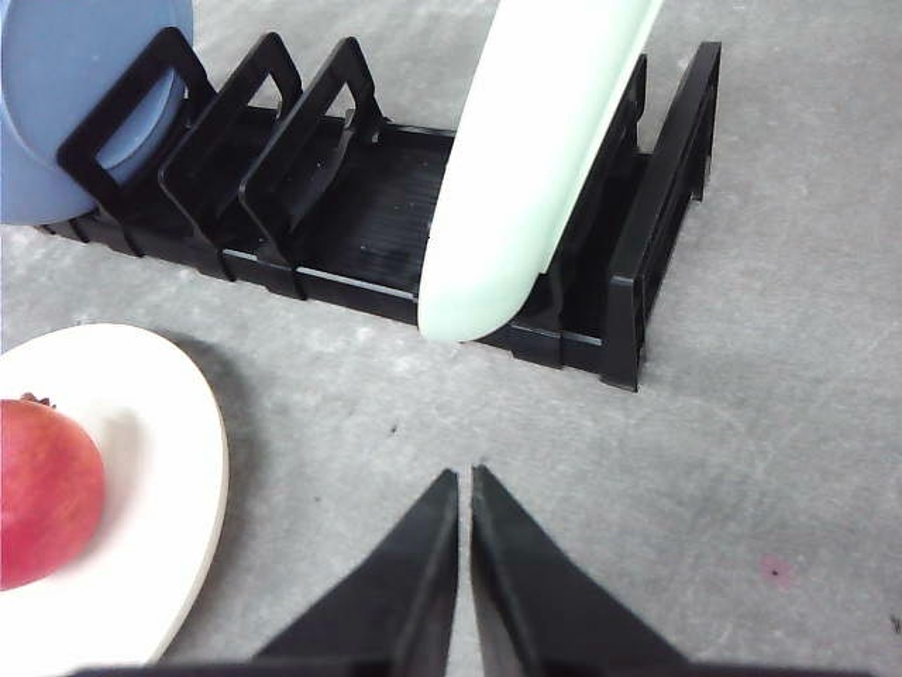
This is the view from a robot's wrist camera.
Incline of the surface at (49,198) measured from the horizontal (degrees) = 68
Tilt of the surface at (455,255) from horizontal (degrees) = 85
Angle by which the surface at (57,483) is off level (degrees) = 82
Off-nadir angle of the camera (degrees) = 33
